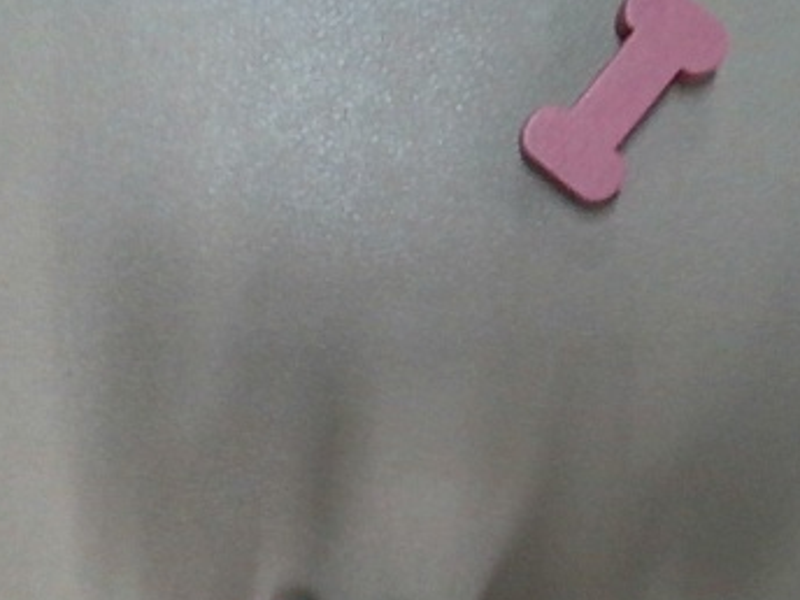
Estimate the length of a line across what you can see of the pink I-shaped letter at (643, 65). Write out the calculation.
Real span ~ 3.3 cm
Edge pixels: (553, 179), (694, 3)
Span in the image = sqrt((694 - 553)**2 + (179 - 3)**2) = 226 px
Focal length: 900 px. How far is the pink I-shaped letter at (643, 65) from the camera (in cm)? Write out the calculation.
Distance from the camera = focal length * real span / span in the image = 900 * 3.3 / 226 = 13.1 cm
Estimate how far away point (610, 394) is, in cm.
14.5
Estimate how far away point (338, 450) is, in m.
0.15
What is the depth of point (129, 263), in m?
0.15
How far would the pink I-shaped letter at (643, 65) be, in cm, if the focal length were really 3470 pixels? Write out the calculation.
Distance from the camera = focal length * real span / span in the image = 3470 * 3.3 / 226 = 50.7 cm
